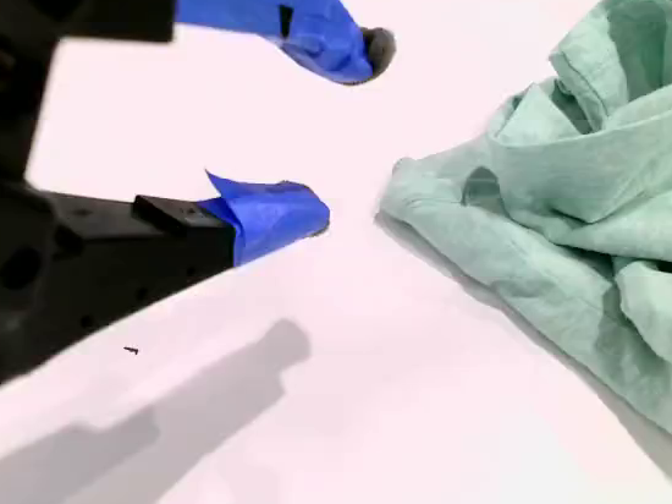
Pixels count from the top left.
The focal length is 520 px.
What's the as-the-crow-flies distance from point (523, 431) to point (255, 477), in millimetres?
61
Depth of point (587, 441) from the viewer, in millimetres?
121
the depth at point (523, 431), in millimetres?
122
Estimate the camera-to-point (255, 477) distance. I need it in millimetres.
120
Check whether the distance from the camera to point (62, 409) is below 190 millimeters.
yes
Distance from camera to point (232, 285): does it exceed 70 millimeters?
yes
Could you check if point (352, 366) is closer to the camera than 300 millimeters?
yes
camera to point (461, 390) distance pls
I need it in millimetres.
131
